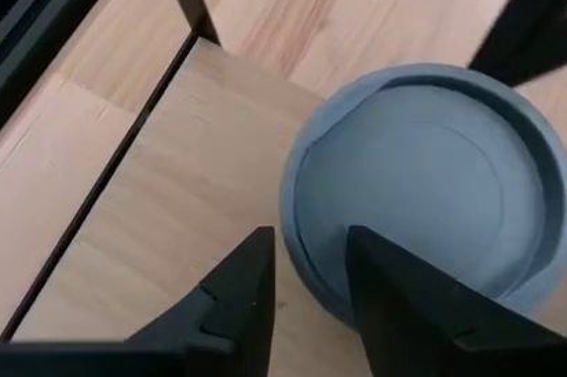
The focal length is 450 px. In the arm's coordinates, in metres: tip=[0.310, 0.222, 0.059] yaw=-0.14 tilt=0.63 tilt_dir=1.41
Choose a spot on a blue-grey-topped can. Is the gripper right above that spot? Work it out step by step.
Blue-grey-topped can: pixel (430, 161)
Spot straight below the gripper: (318, 248)
Gap right in the picture ≈ 0.027 m
Gap up in the picture ≈ 0.020 m
Picture right, in the arm's axes = (cos(yaw), sin(yaw)) = (cos(-0.14), sin(-0.14)) = (0.990, -0.140)
Picture up, in the arm's axes = (-sin(yaw), cos(yaw)) = (0.140, 0.990)
Move = gap right × picture right + gap up × picture up = 0.027 × (0.990, -0.140) + 0.020 × (0.140, 0.990) = (0.030, 0.016) m
New position = tip + move = (0.310, 0.222) + (0.030, 0.016) = (0.340, 0.238) m
Length of the move = √(0.030² + 0.016²) = 0.034 m
Lined up (within 0.02 m)? 0.034 ≥ 0.02, so no
